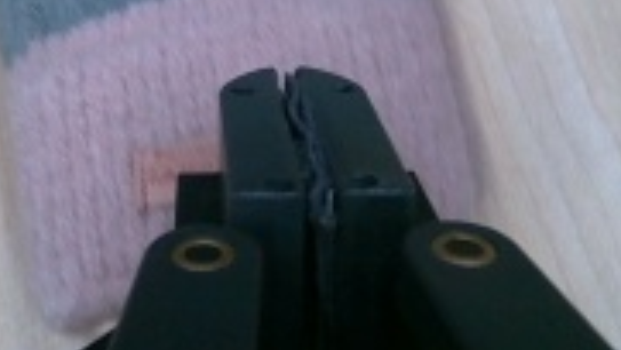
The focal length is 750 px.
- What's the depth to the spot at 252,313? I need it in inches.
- 2.5 in
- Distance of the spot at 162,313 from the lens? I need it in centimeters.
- 6.2 cm
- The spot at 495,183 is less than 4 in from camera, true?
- no
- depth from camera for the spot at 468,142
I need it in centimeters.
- 16.6 cm
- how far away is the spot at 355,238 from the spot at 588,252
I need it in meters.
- 0.104 m
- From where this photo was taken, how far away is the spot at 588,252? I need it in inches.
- 6.5 in
